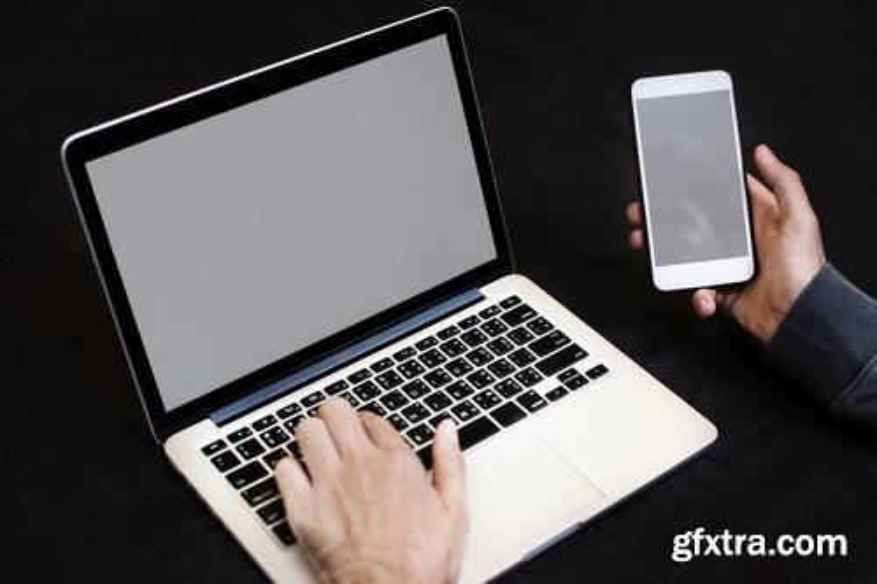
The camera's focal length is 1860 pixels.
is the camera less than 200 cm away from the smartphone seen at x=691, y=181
yes
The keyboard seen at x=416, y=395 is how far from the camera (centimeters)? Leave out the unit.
118.9
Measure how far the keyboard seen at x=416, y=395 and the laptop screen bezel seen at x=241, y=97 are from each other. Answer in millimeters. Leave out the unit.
219
